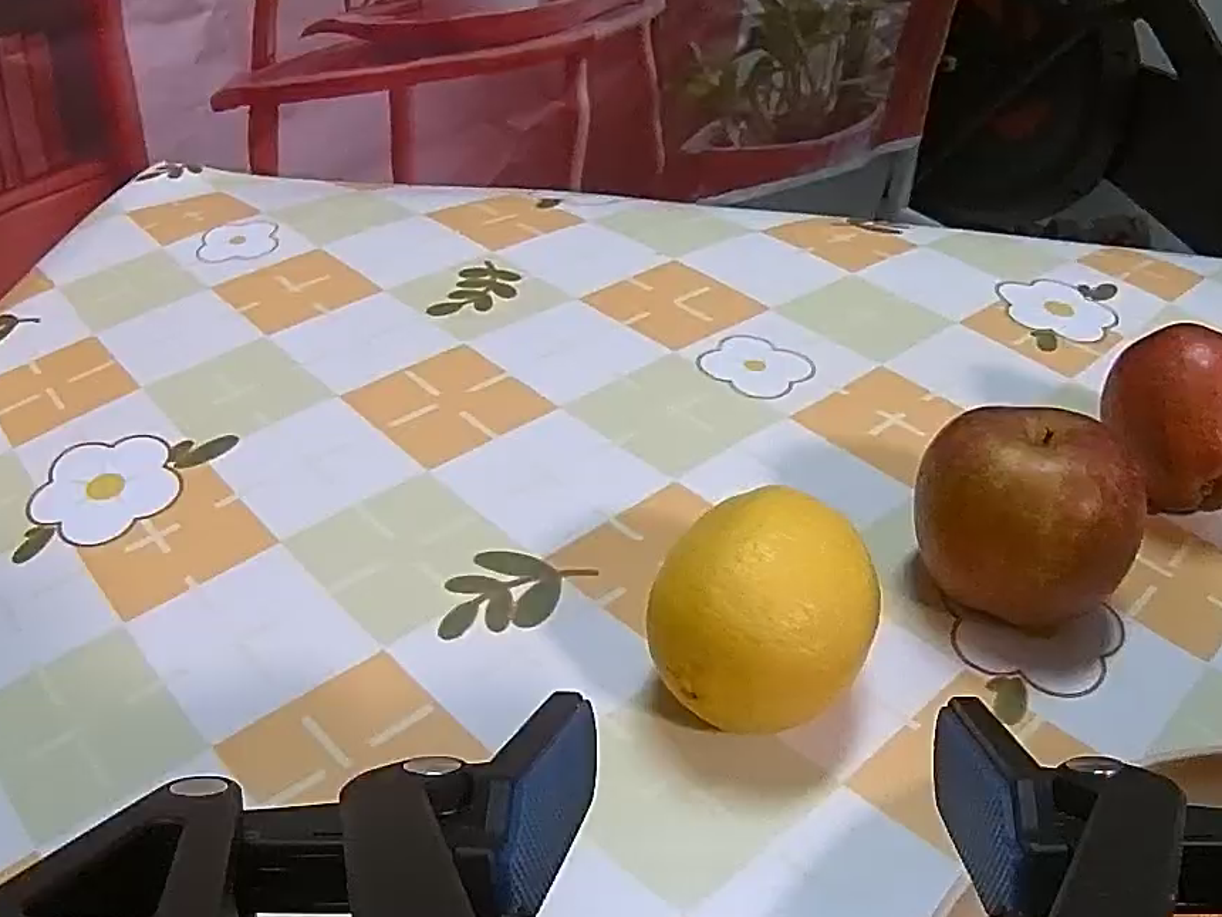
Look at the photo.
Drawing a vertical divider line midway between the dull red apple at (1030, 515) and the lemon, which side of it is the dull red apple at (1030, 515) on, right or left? right
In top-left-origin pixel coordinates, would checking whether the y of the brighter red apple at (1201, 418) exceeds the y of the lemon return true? no
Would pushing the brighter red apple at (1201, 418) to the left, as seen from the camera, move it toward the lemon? yes
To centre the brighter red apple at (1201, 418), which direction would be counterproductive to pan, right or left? left
